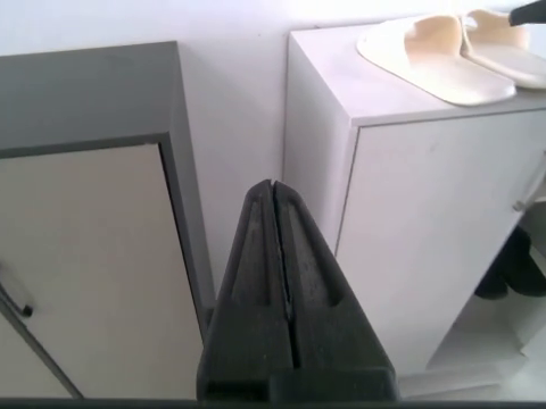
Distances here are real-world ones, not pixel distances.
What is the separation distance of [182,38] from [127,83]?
0.562 feet

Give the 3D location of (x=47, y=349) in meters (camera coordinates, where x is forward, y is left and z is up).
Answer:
(0.567, 0.368, -0.237)

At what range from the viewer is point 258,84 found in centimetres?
65.6

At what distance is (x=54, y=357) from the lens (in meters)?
0.584

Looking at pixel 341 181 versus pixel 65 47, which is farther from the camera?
pixel 65 47

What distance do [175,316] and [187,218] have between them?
198mm

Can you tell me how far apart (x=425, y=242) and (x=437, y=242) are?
1.8 cm

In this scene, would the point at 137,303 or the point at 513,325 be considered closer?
the point at 137,303

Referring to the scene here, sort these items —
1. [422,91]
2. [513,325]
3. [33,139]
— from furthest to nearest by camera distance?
[513,325] > [422,91] > [33,139]

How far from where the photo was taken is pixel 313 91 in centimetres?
50.5

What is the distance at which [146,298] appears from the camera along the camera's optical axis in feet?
1.730

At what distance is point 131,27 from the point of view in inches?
21.95

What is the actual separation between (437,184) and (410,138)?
0.294ft

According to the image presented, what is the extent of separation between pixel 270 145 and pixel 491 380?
828 millimetres

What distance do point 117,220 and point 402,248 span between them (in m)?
0.392

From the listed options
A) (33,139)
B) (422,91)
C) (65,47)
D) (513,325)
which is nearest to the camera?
(33,139)

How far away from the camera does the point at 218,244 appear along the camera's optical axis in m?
0.901

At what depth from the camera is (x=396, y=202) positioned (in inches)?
18.99

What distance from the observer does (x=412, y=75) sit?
1.487 ft

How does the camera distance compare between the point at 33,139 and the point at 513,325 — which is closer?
the point at 33,139

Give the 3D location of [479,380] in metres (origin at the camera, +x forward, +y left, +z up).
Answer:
(0.967, -0.524, -0.448)

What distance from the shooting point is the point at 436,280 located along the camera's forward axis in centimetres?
61.8

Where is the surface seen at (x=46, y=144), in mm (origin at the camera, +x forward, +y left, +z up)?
(351, 226, 60)
